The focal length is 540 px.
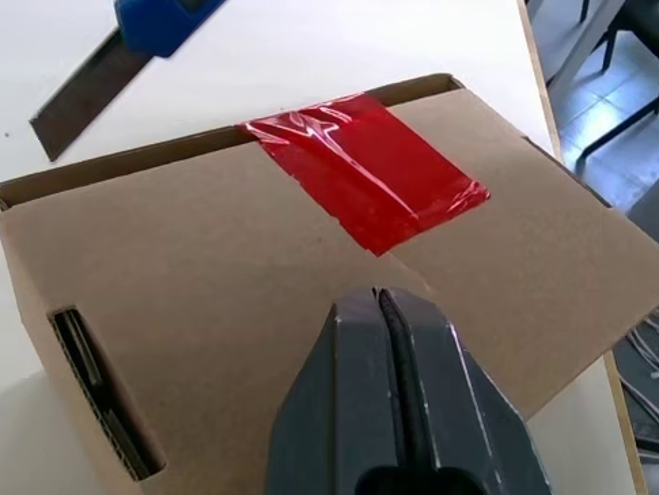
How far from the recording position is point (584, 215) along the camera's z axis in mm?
155

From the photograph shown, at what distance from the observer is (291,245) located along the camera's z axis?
12.4 centimetres

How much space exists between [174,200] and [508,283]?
3.27 inches

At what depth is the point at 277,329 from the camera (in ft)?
0.352

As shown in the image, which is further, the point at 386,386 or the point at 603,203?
the point at 603,203

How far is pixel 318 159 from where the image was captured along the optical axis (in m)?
0.150

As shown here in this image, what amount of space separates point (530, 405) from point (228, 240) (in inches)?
2.92

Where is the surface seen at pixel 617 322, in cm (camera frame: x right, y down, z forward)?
(7.0, 1.8, 12.7)

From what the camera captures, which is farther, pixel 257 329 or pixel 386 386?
pixel 257 329

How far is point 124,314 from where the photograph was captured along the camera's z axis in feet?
0.340

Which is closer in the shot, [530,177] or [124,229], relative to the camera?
[124,229]

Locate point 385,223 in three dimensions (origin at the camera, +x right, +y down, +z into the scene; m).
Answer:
(0.014, -0.006, 0.137)

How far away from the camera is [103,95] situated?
0.111m

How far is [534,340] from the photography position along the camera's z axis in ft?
0.394

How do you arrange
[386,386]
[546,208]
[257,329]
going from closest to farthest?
[386,386] < [257,329] < [546,208]

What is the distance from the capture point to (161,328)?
4.05 inches

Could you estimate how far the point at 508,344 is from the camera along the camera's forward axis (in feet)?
0.389

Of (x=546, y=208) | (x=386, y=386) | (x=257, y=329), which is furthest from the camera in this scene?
(x=546, y=208)

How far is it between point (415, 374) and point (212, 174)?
88 mm

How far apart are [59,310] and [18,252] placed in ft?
0.059

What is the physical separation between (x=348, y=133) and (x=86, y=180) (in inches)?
2.88

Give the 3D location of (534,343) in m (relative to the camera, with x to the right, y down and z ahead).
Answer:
(0.047, 0.022, 0.120)
